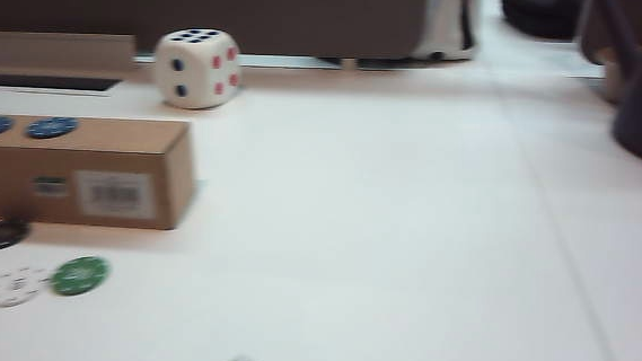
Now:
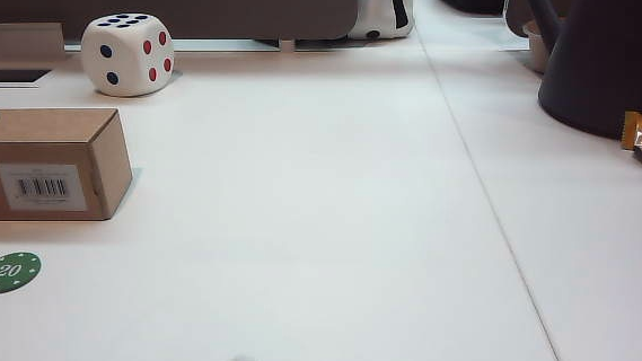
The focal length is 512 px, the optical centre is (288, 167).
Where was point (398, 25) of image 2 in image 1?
[463, 47]
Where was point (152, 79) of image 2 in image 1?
[219, 93]
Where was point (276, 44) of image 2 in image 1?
[339, 62]
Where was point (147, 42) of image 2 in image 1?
[216, 57]
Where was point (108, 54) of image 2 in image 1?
[179, 68]
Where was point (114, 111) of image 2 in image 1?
[186, 124]
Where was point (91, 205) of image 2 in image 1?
[158, 215]
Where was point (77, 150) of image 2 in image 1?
[151, 160]
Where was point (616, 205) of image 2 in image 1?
out of view
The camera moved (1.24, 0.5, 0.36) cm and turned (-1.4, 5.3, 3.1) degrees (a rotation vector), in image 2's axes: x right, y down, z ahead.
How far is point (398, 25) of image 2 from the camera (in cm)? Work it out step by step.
Same point in image 1: (463, 47)
Lens distortion: small
Without the rotation = (463, 47) rotated by (1.4, -5.3, -3.1) degrees = (406, 29)
Shift in x = 406 - 398 = 8 px, too small to triangulate
Depth ≈ 78.1 cm
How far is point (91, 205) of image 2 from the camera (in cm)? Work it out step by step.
Same point in image 1: (158, 215)
Lens distortion: small
Without the rotation = (158, 215) rotated by (1.4, -5.3, -3.1) degrees = (109, 212)
Shift in x = 109 - 91 = 18 px
Pixels from centre = 109 - 288 = -179 px
Depth = (focal length × move right - pixels from centre × move ahead) / shift = (512 × 1.24 - (-179) × 0.36) / 18 = (634.88 - (-64.44)) / 18 = 699.32 / 18 = 38.9 cm
